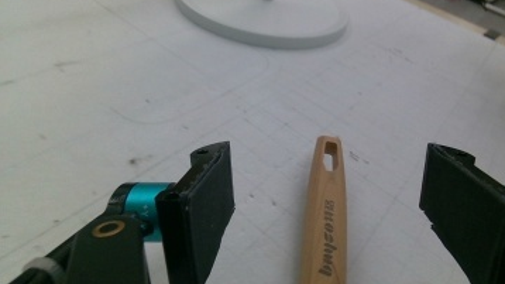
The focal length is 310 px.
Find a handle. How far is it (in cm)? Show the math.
Pixel: (323, 233)
Endpoints: (305, 226), (346, 226)
Span in the image = 346 − 305 = 41 px
Real span ≈ 2.1 cm
Depth = focal length × real span / span in the image = 310 × 2.1 / 41 = 15.9 cm
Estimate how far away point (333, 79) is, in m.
0.293
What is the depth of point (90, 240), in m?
0.061
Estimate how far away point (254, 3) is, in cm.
35.2
